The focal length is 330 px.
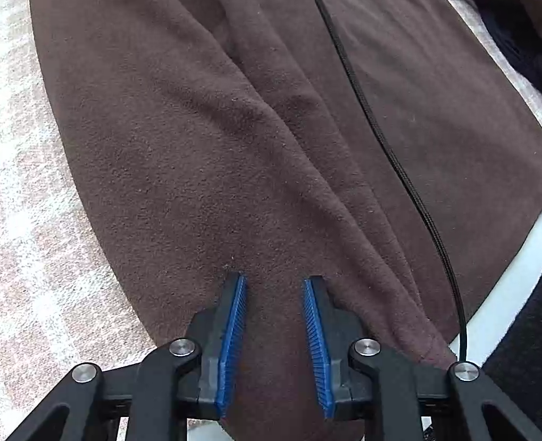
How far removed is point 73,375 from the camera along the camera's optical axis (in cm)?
6.6

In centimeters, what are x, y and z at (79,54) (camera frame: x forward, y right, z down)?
(13.3, -10.2, -8.4)

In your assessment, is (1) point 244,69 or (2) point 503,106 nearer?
(1) point 244,69

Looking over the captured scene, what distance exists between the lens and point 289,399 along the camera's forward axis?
12.2 cm

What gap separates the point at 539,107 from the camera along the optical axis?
0.809 ft

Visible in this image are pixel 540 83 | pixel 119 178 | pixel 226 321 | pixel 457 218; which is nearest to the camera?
pixel 226 321

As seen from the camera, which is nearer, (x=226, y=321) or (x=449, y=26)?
(x=226, y=321)

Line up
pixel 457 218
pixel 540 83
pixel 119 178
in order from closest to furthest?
pixel 119 178
pixel 457 218
pixel 540 83

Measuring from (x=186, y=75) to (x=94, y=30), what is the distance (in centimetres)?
6.6

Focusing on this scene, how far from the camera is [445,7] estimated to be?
224mm

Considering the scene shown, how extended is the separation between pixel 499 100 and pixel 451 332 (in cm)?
19.8

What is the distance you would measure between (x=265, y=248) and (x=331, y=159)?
57 mm

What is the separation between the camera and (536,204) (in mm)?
199

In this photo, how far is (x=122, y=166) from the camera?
12.9 cm

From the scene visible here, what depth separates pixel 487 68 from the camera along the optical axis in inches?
8.81

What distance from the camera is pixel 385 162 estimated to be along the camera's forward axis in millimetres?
173

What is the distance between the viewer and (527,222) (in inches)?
7.53

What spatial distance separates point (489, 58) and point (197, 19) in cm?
26.1

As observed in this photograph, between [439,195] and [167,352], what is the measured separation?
16.7 centimetres

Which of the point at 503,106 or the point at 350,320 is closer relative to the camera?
the point at 350,320

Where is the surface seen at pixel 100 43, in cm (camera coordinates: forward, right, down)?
(13.7, -9.1, -9.1)

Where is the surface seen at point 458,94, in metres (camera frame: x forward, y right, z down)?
(0.199, 0.138, -0.091)

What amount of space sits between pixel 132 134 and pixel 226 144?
43 millimetres
